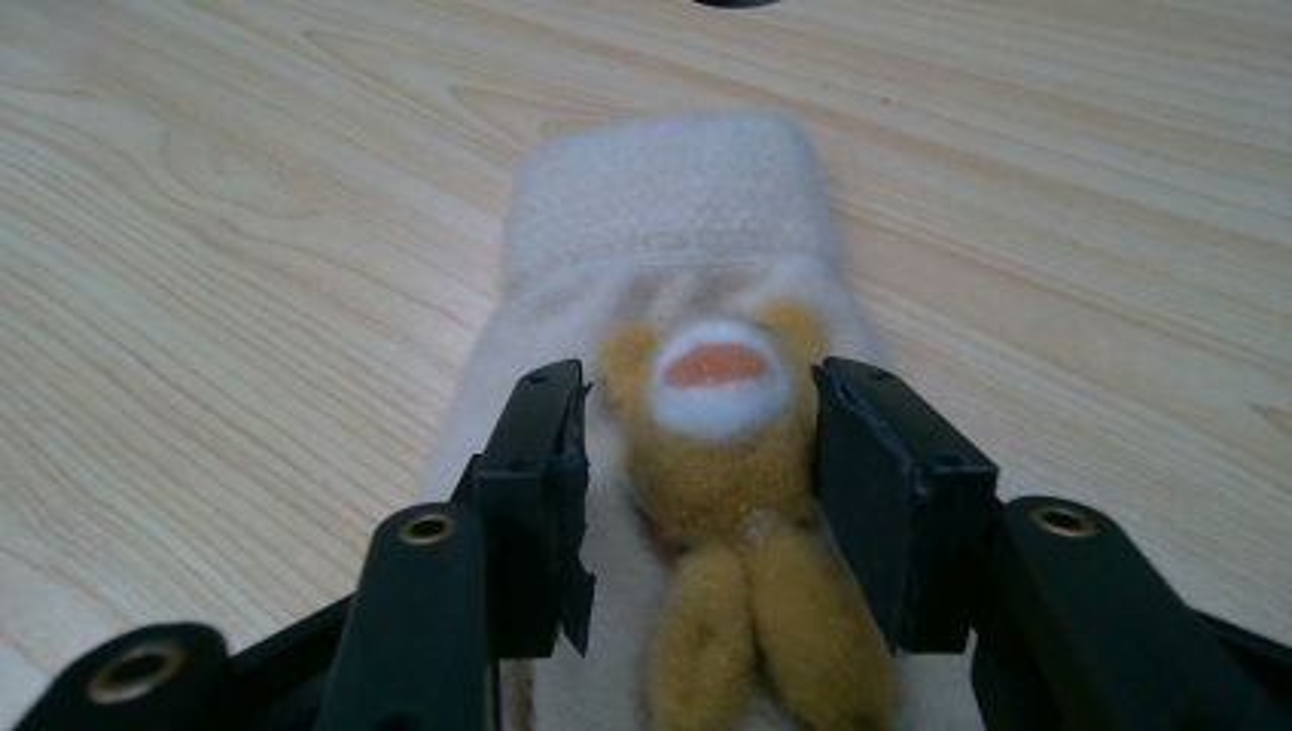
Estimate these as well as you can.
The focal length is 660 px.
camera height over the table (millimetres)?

123 millimeters.

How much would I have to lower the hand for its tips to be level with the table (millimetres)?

24 millimeters.

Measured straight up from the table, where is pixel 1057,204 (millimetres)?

0 millimeters.

